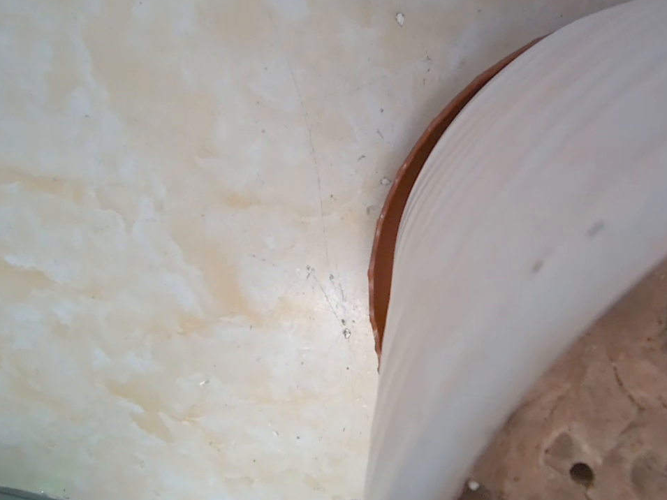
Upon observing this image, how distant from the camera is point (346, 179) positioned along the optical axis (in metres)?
0.217

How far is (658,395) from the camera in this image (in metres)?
0.105

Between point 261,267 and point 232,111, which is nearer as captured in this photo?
point 232,111

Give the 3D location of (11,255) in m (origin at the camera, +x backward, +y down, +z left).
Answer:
(-0.256, 0.003, 0.167)

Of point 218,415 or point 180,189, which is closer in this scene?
point 180,189

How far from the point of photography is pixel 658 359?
10.2cm

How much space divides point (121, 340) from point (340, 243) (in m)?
0.136

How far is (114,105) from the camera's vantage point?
0.218 m

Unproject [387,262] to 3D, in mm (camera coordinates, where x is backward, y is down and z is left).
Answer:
(-216, 6, -26)

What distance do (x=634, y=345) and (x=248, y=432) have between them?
0.754 ft

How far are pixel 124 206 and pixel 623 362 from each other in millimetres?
219

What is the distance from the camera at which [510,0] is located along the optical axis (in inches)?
7.12

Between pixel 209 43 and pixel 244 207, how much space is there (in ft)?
0.225

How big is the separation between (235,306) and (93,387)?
10.5cm

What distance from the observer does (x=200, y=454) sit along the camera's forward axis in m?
0.294

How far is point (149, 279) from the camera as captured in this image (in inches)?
9.88

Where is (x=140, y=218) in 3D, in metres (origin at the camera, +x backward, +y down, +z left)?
(-0.238, -0.014, 0.094)

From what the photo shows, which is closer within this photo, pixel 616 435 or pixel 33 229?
pixel 616 435

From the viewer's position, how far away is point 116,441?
298mm

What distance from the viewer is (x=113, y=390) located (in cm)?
28.3

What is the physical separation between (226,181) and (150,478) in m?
0.196

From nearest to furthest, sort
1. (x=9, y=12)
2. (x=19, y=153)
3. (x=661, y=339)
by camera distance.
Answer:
1. (x=661, y=339)
2. (x=9, y=12)
3. (x=19, y=153)

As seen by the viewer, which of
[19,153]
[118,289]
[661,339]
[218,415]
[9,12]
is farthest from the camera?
[218,415]
